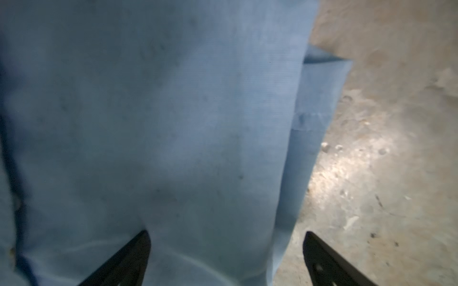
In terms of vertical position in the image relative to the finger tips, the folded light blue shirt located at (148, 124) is further up.
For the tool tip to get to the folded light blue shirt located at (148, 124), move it 0.04 metres left, 0.06 metres up and 0.01 metres forward.
